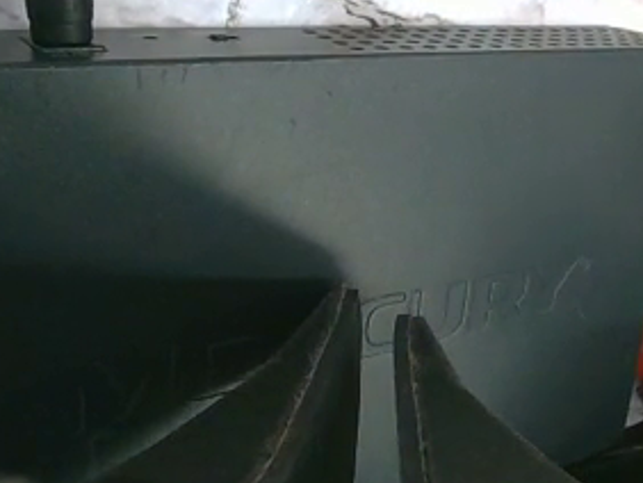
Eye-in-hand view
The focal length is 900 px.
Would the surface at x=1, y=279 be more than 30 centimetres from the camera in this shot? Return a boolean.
False
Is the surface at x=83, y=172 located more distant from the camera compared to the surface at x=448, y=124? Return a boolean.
False
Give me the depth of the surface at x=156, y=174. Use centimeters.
12.6 centimetres.
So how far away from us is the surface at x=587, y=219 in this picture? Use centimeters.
18.0 centimetres.
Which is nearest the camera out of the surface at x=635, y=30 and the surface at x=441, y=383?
The surface at x=441, y=383.
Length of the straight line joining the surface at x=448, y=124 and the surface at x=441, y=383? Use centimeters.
5.9 centimetres.
